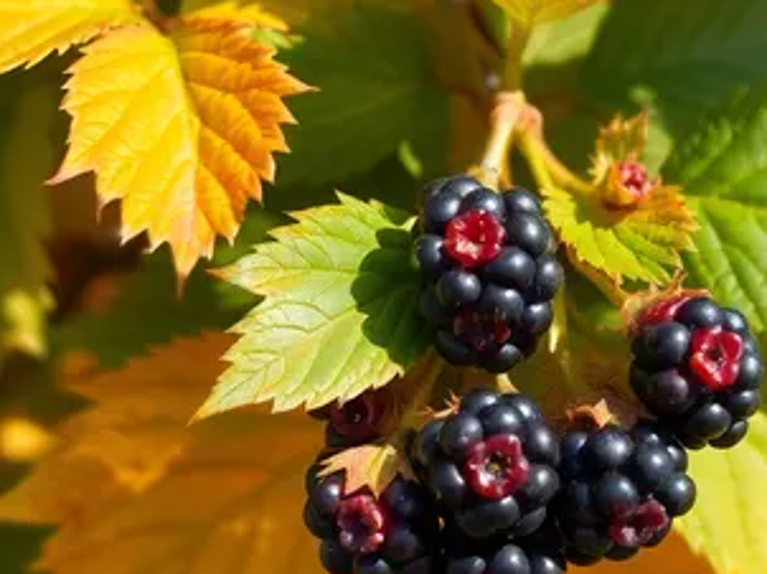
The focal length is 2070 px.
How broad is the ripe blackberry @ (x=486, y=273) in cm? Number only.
1.5
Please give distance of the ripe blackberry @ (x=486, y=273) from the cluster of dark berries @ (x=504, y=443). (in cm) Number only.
2.0
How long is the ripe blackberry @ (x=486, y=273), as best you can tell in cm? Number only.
2.2
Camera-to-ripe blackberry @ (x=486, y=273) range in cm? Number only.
23.4
